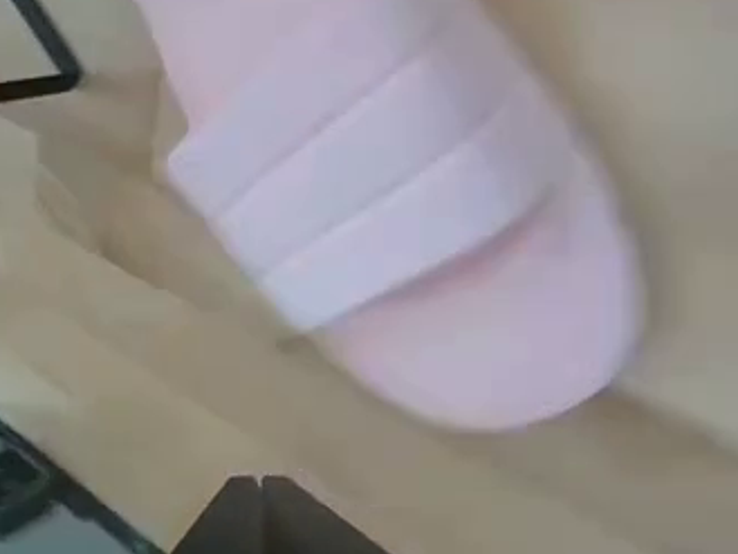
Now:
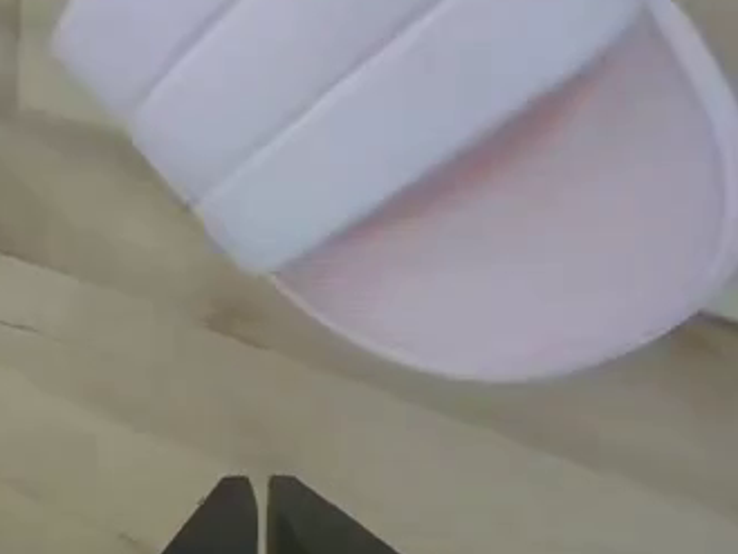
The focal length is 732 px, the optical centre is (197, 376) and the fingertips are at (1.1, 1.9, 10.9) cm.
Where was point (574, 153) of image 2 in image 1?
[526, 270]
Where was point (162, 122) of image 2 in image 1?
[238, 225]
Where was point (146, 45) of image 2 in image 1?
[228, 178]
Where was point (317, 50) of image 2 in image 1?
[343, 191]
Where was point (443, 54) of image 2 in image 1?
[425, 203]
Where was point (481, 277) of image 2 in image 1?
[455, 351]
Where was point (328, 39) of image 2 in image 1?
[351, 184]
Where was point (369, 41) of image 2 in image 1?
[378, 188]
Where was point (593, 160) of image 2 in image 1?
[538, 278]
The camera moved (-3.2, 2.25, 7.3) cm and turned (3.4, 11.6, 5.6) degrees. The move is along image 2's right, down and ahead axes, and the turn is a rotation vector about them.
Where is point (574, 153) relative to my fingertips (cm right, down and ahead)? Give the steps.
In image 1: (526, 270)
Lens distortion: small
Corrected for the turn = (526, 270) rotated by (-3.4, -11.6, -5.6) degrees = (350, 297)
Parallax in x = 350 - 574 = -224 px
Pixels from centre = 350 - 197 = 153 px
Depth = (focal length × move right - pixels from centre × move ahead) / parallax = (732 × (-3.2) - 153 × 7.3) / (-224) = (-2342.4 - 1116.9) / (-224) = -3459.3 / (-224) = 15.4 cm
Right of the camera = (x - centre x) × depth / focal length = (574 - 197) × 15.4 / 732 = 7.9 cm
Down from the camera = (y - centre y) × depth / focal length = (153 - 376) × 15.4 / 732 = -4.7 cm
From the fingertips = (right, down, depth) - fingertips = (7.9, -4.7, 15.4) - (1.1, 1.9, 10.9) = (6.8, -6.6, 4.5) cm
Is that point where the fingertips would close? no
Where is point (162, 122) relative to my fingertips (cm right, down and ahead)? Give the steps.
In image 1: (238, 225)
Lens distortion: small
Corrected for the turn = (238, 225) rotated by (-3.4, -11.6, -5.6) degrees = (77, 272)
Parallax in y = 272 - 122 = 150 px
Pixels from centre = 272 - 376 = -104 px
Depth = (focal length × move down - pixels from centre × move ahead) / parallax = (732 × 2.25 - (-104) × 7.3) / 150 = (1647 - (-759.2)) / 150 = 2406.2 / 150 = 16.0 cm
Right of the camera = (x - centre x) × depth / focal length = (162 - 197) × 16.0 / 732 = -0.8 cm
Down from the camera = (y - centre y) × depth / focal length = (122 - 376) × 16.0 / 732 = -5.6 cm
From the fingertips = (right, down, depth) - fingertips = (-0.8, -5.6, 16.0) - (1.1, 1.9, 10.9) = (-1.9, -7.5, 5.1) cm
Is that point where the fingertips would close? no
